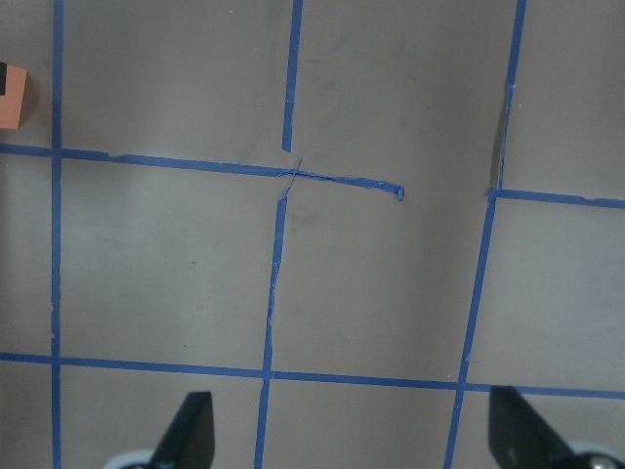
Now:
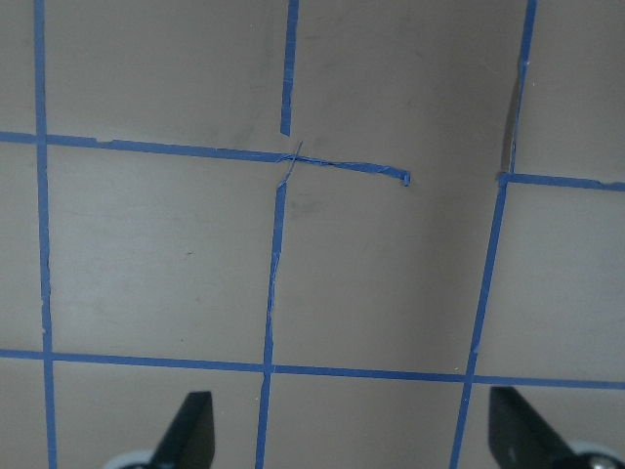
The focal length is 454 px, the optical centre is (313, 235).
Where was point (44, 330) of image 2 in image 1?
[53, 336]
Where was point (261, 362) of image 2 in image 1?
[260, 368]
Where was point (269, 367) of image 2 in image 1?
[268, 373]
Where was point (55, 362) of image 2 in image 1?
[62, 366]
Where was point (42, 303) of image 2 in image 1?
[52, 309]
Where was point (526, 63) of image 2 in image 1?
[513, 87]
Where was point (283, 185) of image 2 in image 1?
[284, 198]
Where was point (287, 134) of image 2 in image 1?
[288, 150]
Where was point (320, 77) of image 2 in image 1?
[320, 98]
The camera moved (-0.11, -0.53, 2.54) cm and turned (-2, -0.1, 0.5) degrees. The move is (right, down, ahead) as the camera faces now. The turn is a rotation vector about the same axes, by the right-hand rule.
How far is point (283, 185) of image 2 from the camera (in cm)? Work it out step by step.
Match in image 1: (284, 198)
Lens distortion: small
With the camera's turn undone = (284, 198) rotated by (2, 0.1, -0.5) degrees = (284, 182)
Shift in y = 182 - 185 = -3 px, too small to triangulate
Depth: about 47.9 cm
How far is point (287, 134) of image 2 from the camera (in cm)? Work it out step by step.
Match in image 1: (288, 150)
Lens distortion: small
With the camera's turn undone = (288, 150) rotated by (2, 0.1, -0.5) degrees = (288, 134)
Shift in x = 288 - 287 = 1 px, too small to triangulate
Depth: about 46.8 cm
